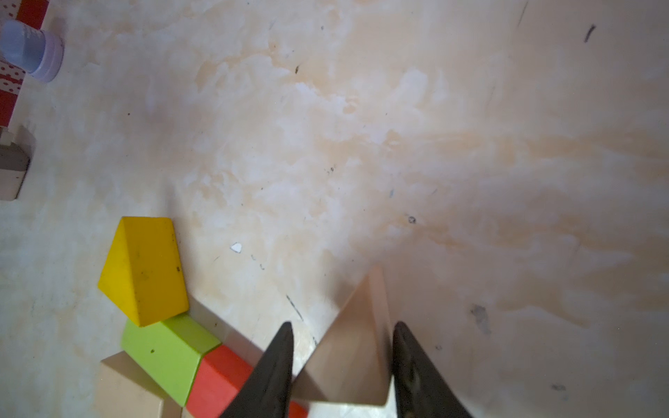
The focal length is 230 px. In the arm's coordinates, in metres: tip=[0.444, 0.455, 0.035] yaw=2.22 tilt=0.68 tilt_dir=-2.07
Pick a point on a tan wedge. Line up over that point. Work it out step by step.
Tan wedge: at (351, 354)
Going straight down, the gripper lands at: (337, 339)
Offset right in the image ≈ 0.008 m
Offset up in the image ≈ -0.001 m
Image right, in the arm's axes = (cos(yaw), sin(yaw)) = (cos(2.22), sin(2.22)) = (-0.605, 0.797)
Image up, in the arm's axes = (-sin(yaw), cos(yaw)) = (-0.797, -0.605)
Move = offset right × image right + offset up × image up = 0.008 × (-0.605, 0.797) + (-0.001) × (-0.797, -0.605) = (-0.004, 0.007) m
Goal = tip + move = (0.444, 0.455) + (-0.004, 0.007) = (0.440, 0.462) m
Distance to move = √((-0.004)² + 0.007²) = 0.008 m
Already lined up (within 0.02 m)? 0.008 < 0.02, so yes
